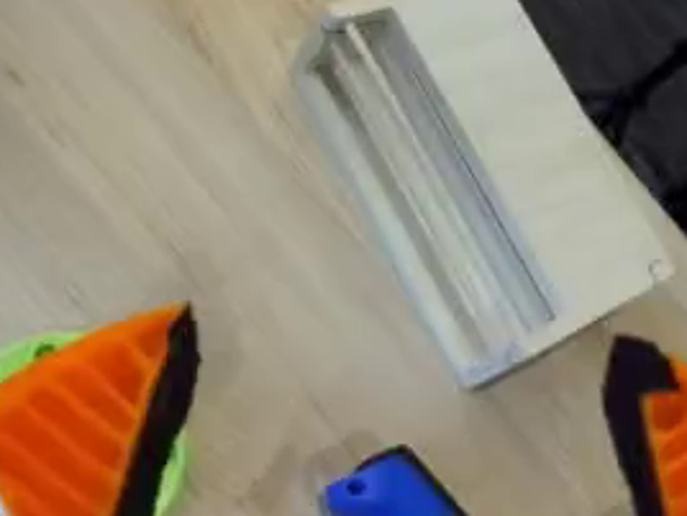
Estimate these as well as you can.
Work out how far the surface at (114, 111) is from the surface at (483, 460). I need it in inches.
Looks like 9.2 inches.
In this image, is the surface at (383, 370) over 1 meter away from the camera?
no
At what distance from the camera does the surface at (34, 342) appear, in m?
I'd estimate 0.360 meters.
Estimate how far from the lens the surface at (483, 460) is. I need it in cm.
Looks like 43.6 centimeters.
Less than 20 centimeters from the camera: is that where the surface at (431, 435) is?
no
